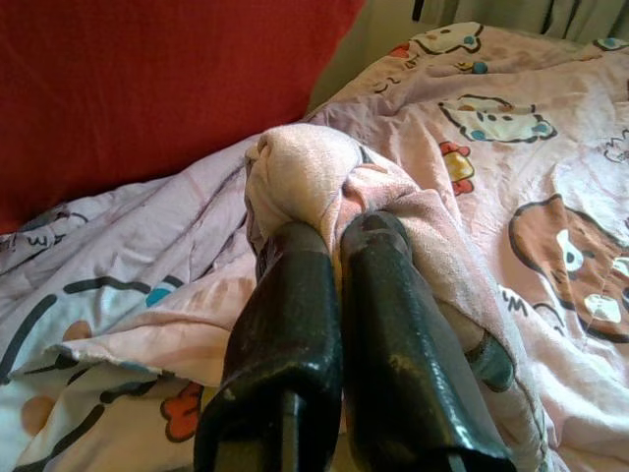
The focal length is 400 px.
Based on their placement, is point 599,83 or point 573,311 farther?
point 599,83

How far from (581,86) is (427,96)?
1.092 ft

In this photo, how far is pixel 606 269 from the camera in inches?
20.13

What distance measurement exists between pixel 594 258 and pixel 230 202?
49.0 centimetres

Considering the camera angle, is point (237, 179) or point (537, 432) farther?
point (237, 179)

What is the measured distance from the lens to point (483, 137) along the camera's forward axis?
71.1 centimetres

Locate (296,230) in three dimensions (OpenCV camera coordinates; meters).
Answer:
(-0.003, 0.000, 0.085)

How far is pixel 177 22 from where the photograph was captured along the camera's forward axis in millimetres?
365

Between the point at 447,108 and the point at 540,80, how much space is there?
25.8 cm

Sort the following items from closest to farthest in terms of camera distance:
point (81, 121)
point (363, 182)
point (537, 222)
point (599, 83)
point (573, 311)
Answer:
point (363, 182) → point (81, 121) → point (573, 311) → point (537, 222) → point (599, 83)

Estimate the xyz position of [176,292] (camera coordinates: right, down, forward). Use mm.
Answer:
(-136, 62, 408)

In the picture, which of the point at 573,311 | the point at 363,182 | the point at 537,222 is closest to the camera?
the point at 363,182

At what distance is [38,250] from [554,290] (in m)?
0.576

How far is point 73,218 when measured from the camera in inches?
16.73

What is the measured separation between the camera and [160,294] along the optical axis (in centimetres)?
40.8

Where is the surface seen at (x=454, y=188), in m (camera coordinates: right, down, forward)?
(0.227, -0.069, 0.610)

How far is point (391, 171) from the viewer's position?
124 millimetres

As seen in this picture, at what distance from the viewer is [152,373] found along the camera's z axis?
335 mm

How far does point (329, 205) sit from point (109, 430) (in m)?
0.342

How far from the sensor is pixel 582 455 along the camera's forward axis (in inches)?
13.38

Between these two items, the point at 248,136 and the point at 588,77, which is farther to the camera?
the point at 588,77

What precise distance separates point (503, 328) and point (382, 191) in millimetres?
48

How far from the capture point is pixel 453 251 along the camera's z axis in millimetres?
103
